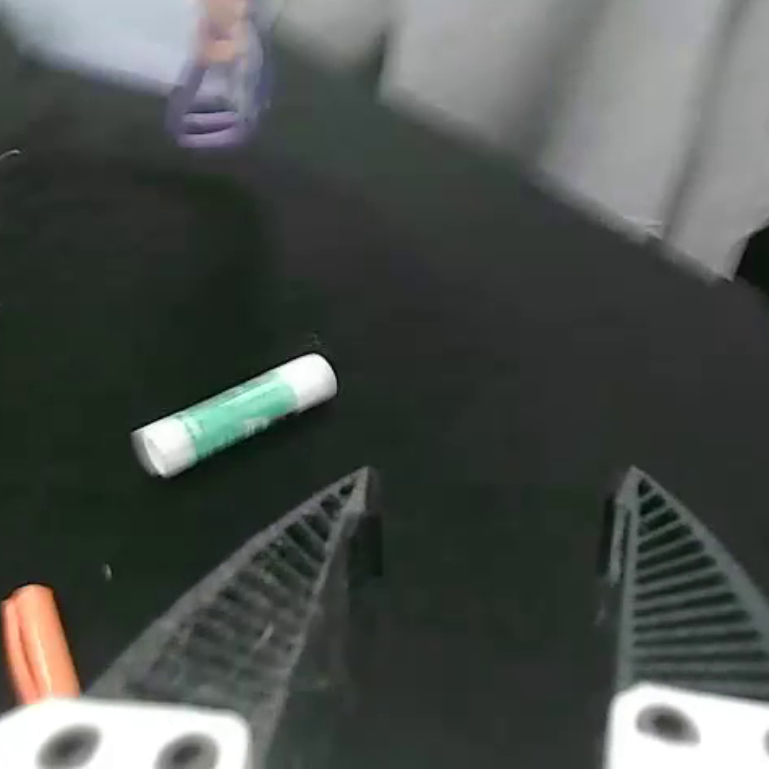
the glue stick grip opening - 2 cm
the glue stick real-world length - 9 cm
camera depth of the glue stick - 29 cm
